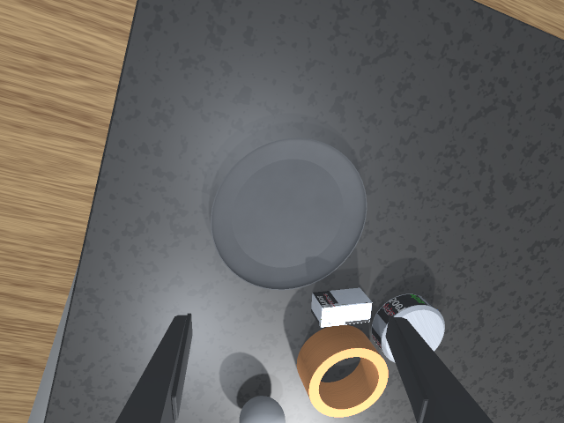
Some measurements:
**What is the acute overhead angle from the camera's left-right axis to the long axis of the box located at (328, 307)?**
approx. 2°

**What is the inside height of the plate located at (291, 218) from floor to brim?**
approx. 1 centimetre

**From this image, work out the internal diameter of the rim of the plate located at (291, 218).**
approx. 17 centimetres

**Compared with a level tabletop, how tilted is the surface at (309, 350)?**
approx. 90°

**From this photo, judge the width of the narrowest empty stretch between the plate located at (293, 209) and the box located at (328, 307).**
approx. 2 centimetres

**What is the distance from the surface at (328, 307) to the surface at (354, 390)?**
approx. 14 centimetres

